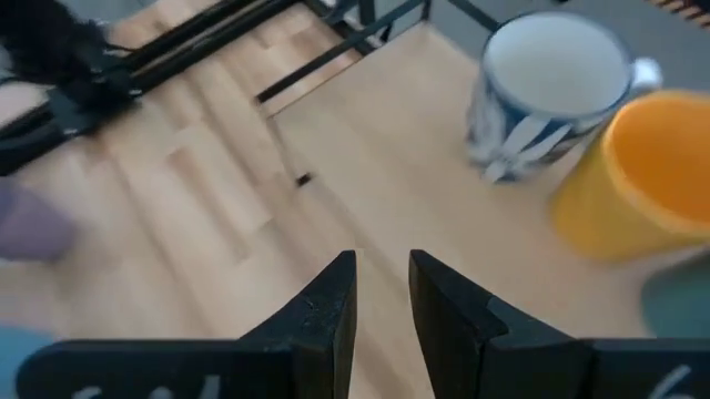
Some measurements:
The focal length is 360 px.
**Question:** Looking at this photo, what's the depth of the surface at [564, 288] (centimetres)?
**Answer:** 27 cm

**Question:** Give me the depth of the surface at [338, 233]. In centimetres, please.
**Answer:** 45 cm

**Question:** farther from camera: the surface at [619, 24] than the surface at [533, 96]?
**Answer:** yes

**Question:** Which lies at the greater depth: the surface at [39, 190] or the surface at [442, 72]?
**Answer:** the surface at [39, 190]

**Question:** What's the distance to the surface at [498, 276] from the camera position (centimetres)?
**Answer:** 27 cm

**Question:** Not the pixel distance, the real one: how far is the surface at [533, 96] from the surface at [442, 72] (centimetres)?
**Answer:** 15 cm

